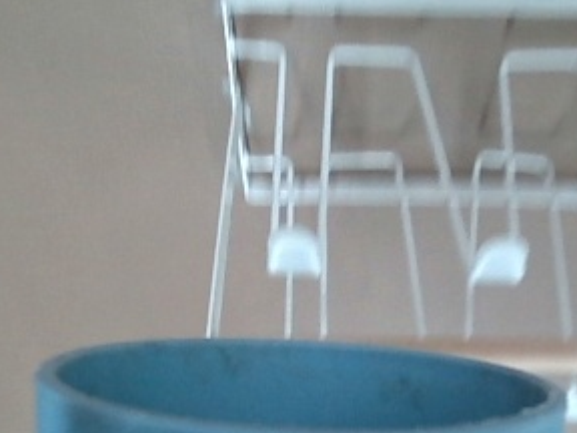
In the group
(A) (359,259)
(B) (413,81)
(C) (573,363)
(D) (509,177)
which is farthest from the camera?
(A) (359,259)

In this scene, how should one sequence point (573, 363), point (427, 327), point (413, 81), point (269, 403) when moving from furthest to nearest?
point (427, 327), point (413, 81), point (573, 363), point (269, 403)

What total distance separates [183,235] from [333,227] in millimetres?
100

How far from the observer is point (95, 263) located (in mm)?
551

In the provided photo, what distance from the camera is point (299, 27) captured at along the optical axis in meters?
0.411

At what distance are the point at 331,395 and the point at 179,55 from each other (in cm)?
31.1

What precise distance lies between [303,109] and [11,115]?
166mm

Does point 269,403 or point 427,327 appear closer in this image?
point 269,403

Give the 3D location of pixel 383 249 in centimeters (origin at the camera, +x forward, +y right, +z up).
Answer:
(52.4, 6.5, -2.3)

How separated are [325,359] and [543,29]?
1.005ft

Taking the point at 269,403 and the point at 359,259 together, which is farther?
the point at 359,259

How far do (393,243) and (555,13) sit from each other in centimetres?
18.5

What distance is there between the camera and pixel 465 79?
0.425 metres

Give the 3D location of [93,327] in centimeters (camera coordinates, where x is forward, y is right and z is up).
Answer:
(60.5, -15.0, -8.7)

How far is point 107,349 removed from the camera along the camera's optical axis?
128 mm

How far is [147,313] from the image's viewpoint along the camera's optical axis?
589 millimetres

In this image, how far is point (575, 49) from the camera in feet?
1.338

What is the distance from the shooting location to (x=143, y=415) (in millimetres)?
82

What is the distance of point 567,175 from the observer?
1.531ft

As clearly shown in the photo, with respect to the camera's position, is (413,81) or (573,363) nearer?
(573,363)

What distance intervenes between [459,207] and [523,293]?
0.104 m

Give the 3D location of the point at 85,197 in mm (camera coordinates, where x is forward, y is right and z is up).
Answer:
(507, -127, 10)

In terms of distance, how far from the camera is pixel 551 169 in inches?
18.31
